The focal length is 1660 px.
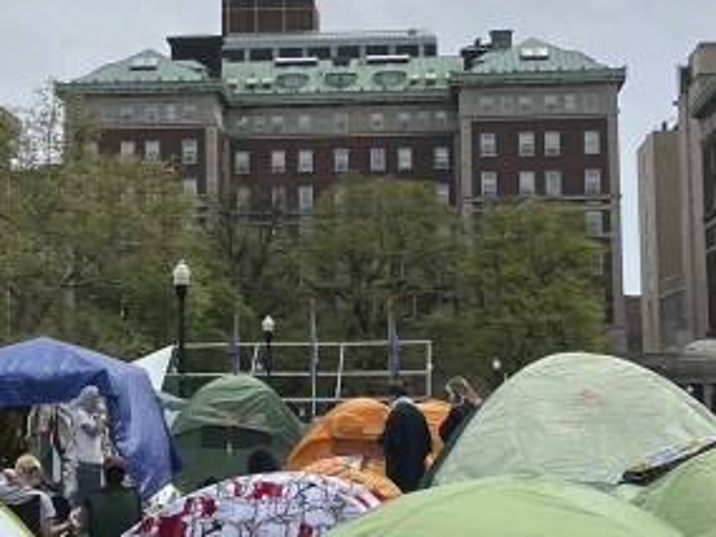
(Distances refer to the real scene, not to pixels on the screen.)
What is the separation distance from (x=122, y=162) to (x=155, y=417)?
1229 inches

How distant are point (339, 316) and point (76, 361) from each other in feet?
187

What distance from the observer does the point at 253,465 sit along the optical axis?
17.8m

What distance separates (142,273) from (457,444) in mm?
35691

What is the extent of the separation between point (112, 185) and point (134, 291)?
3.49 metres

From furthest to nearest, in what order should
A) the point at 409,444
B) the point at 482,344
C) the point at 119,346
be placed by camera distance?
the point at 482,344
the point at 119,346
the point at 409,444

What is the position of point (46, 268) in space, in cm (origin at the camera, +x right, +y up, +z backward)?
(-962, 0, -5077)

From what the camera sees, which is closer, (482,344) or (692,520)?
(692,520)

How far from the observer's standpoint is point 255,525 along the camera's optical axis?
9.18m

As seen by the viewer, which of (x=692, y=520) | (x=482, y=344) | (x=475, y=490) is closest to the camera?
(x=475, y=490)

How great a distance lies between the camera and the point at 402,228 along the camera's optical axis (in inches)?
3086

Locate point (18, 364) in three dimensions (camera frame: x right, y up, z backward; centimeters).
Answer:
(-460, -130, -2227)

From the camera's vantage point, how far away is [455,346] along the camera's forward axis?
76592 mm

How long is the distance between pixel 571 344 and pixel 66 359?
56.6 metres

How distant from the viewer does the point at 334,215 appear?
261 feet

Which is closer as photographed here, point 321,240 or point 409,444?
point 409,444

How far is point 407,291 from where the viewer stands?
3110 inches

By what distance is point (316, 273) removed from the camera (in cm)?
7910

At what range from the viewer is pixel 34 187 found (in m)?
52.1

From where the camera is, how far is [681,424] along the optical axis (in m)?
16.4

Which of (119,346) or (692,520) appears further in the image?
(119,346)

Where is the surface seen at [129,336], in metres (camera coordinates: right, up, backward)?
(-7.27, -2.17, -52.50)

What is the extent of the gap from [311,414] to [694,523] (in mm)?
30516
